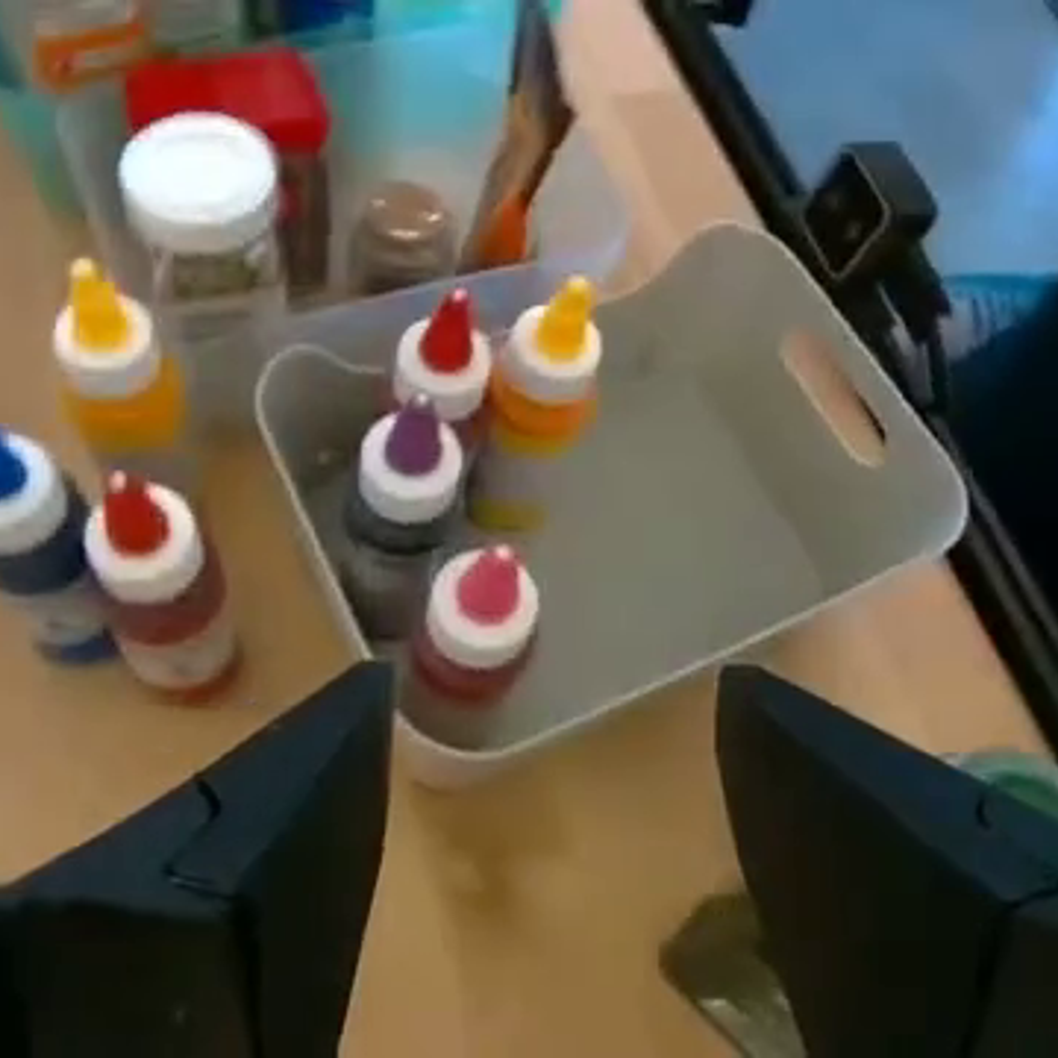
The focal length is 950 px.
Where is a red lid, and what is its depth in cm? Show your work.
Position in the image: (257, 86)
Edges: (127, 101), (324, 101)
Span in the image = 324 - 127 = 197 px
Actual span ≈ 6.6 cm
Distance = focal length * actual span / span in the image = 950 * 6.6 / 197 = 31.8 cm
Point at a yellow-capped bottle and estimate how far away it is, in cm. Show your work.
Position in the image: (124, 386)
Edges: (65, 390), (177, 367)
Span in the image = sqrt((177 - 65)^2 + (390 - 367)^2) = 114 px
Actual span ≈ 3.2 cm
Distance = focal length * actual span / span in the image = 950 * 3.2 / 114 = 26.7 cm
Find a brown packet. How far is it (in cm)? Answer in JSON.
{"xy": [536, 121], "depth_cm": 30.7}
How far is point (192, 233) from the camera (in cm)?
27.2
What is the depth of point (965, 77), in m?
1.93
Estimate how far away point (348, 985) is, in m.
0.09
